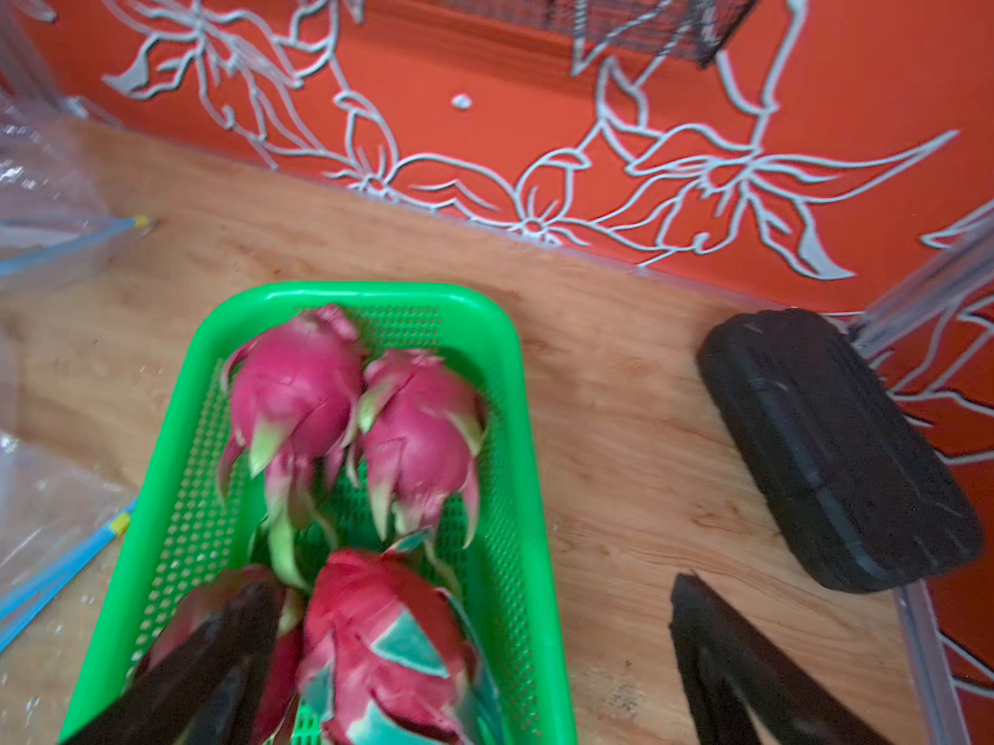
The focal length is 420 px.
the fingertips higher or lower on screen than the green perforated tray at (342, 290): lower
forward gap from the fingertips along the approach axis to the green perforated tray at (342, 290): 300 millimeters
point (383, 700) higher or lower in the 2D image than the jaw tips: lower
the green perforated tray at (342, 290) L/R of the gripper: left
